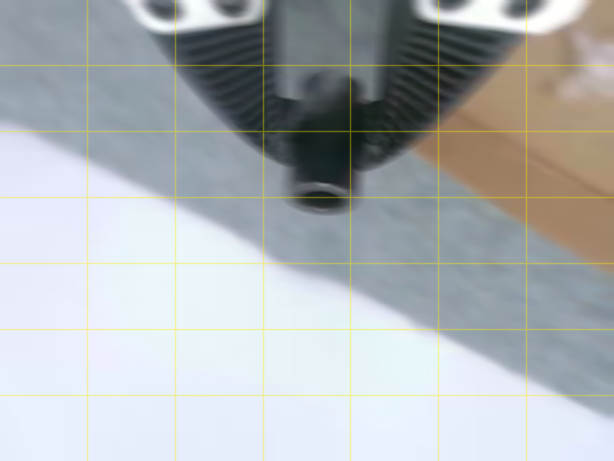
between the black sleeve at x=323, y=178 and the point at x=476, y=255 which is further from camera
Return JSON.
{"result": "point at x=476, y=255"}
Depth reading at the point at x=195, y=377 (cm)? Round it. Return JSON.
{"result_cm": 32}
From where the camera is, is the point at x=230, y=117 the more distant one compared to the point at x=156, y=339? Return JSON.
{"result": false}
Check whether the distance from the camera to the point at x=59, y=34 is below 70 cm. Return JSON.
{"result": true}
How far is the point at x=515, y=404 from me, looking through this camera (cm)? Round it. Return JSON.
{"result_cm": 30}
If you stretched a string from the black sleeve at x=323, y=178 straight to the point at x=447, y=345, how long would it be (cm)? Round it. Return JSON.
{"result_cm": 27}
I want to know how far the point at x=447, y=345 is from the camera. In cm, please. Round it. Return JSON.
{"result_cm": 33}
